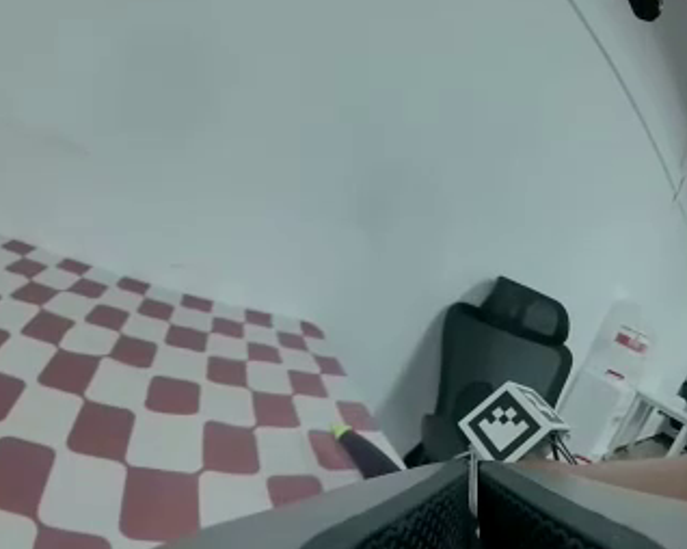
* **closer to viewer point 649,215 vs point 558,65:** point 558,65
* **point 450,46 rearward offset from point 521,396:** 0.535 m
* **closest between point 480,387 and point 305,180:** point 305,180
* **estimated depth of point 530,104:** 0.887 m
